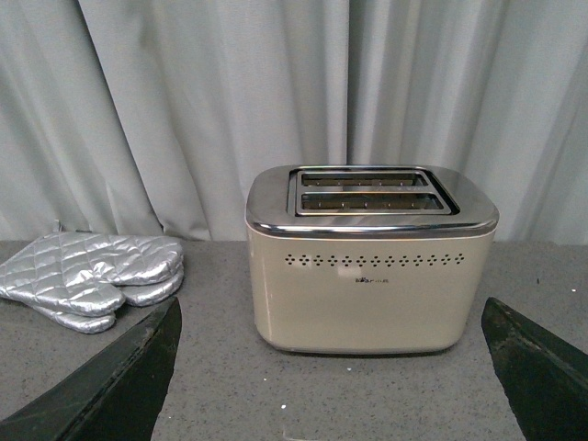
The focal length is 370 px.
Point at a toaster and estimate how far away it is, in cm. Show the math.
Location: (368, 254)
Edges: (249, 259), (484, 259)
Span in the image = 484 − 249 = 235 px
True span ≈ 22.9 cm
Distance = focal length × true span ÷ span in the image = 370 × 22.9 ÷ 235 = 36.1 cm
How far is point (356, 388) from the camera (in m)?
0.39
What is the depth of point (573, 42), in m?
0.46
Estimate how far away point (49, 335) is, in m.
0.46
